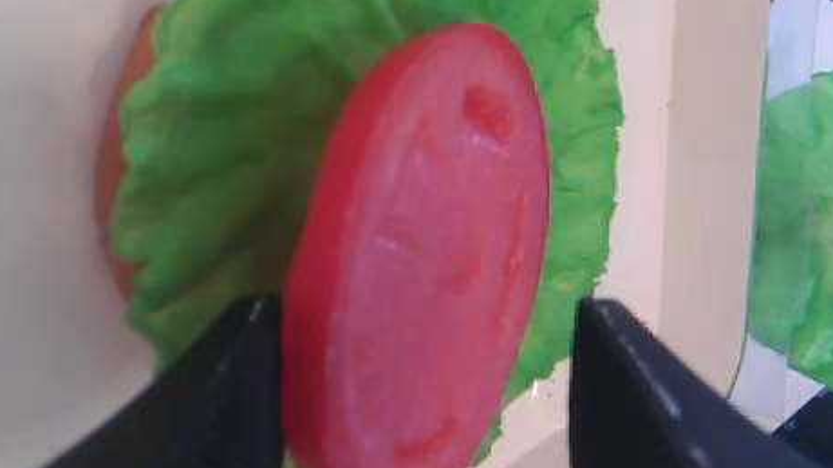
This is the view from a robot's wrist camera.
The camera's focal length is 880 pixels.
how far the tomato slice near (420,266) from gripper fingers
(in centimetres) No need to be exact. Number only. 1
